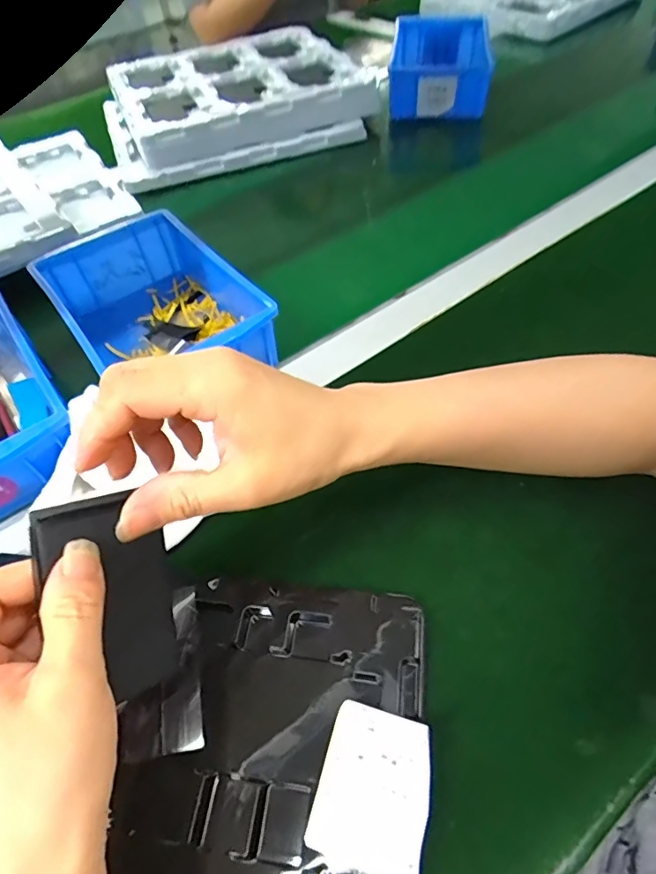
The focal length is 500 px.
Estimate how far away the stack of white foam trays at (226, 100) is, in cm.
74.1
